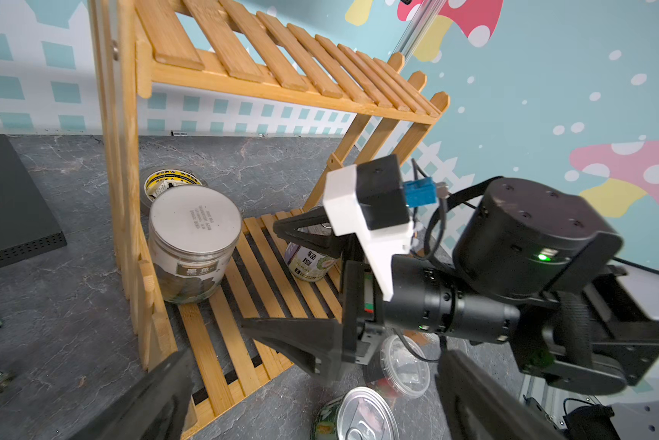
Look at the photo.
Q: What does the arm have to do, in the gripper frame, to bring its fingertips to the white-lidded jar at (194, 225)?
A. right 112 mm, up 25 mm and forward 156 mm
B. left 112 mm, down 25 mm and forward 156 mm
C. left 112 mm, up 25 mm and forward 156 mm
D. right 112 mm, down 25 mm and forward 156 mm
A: B. left 112 mm, down 25 mm and forward 156 mm
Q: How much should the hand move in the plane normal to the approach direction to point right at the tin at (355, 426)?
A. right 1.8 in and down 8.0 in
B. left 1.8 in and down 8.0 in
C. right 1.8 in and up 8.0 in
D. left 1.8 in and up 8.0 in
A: A. right 1.8 in and down 8.0 in
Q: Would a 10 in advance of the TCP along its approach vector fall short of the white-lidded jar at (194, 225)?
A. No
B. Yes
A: A. No
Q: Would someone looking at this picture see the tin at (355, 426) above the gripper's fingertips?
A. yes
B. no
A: B. no
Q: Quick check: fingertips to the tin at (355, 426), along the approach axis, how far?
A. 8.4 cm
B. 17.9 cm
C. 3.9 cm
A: A. 8.4 cm
